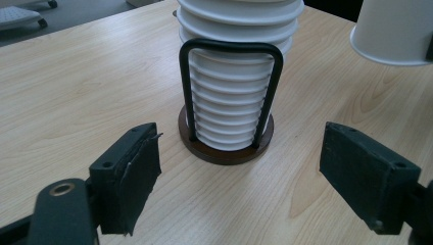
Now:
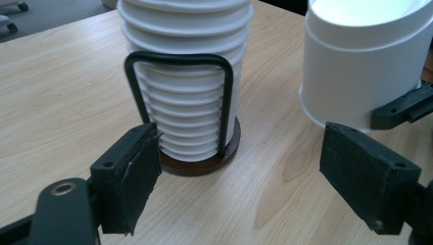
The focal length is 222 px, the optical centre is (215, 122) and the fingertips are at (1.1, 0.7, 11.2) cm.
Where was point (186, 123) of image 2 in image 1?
[228, 111]
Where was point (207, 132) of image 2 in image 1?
[247, 121]
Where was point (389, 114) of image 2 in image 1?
out of view
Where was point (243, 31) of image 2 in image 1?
[293, 23]
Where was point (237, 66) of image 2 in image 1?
[283, 58]
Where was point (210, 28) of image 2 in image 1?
[267, 17]
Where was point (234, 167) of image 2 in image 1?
[267, 159]
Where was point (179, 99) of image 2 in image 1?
[226, 87]
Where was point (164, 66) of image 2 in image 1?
[218, 54]
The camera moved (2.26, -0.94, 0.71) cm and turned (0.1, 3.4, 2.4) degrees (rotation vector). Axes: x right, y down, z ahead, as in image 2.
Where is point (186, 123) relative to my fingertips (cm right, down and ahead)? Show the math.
Match in image 1: (228, 111)
Lens distortion: small
Corrected for the turn = (228, 111) rotated by (-0.1, -3.4, -2.4) degrees = (214, 111)
Disparity in x = 214 - 186 = 28 px
Pixels from centre = 214 - 215 = -1 px
Depth = (focal length · move right - pixels from centre · move ahead) / disparity = (222 · 2.26 - (-1) · 0.71) / 28 = (501.72 - (-0.71)) / 28 = 502.43 / 28 = 17.9 cm
Right of the camera = (x - centre x) · depth / focal length = (186 - 215) · 17.9 / 222 = -2.3 cm
Down from the camera = (y - centre y) · depth / focal length = (123 - 122) · 17.9 / 222 = 0.1 cm
Offset = (right, down, depth) - fingertips = (-2.3, 0.1, 17.9) - (1.1, 0.7, 11.2) = (-3.4, -0.6, 6.7) cm
Between the fingers? no
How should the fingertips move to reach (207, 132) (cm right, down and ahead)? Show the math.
Match in image 1: (247, 121)
Lens distortion: small
Corrected for the turn = (247, 121) rotated by (-0.1, -3.4, -2.4) degrees = (234, 120)
Disparity in x = 234 - 207 = 27 px
Pixels from centre = 234 - 215 = 19 px
Depth = (focal length · move right - pixels from centre · move ahead) / disparity = (222 · 2.26 - 19 · 0.71) / 27 = (501.72 - 13.49) / 27 = 488.23 / 27 = 18.1 cm
Right of the camera = (x - centre x) · depth / focal length = (207 - 215) · 18.1 / 222 = -0.7 cm
Down from the camera = (y - centre y) · depth / focal length = (132 - 122) · 18.1 / 222 = 0.8 cm
Offset = (right, down, depth) - fingertips = (-0.7, 0.8, 18.1) - (1.1, 0.7, 11.2) = (-1.8, 0.1, 6.9) cm
Between the fingers? no
